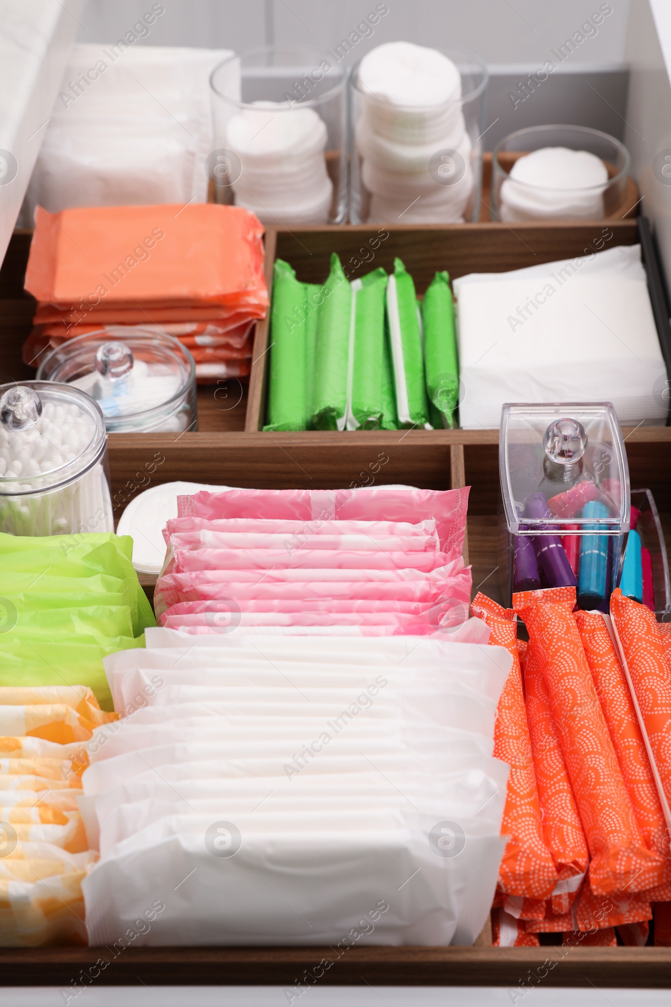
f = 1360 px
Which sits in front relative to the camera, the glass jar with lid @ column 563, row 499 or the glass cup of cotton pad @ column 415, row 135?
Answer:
The glass jar with lid
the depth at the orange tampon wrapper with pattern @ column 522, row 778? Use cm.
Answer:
35 centimetres
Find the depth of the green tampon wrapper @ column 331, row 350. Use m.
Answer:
0.47 metres
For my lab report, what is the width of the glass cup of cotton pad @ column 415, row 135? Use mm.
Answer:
67 millimetres
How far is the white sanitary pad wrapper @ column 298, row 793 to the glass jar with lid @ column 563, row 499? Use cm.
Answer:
13 centimetres
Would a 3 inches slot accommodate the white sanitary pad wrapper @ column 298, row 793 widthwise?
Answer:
No
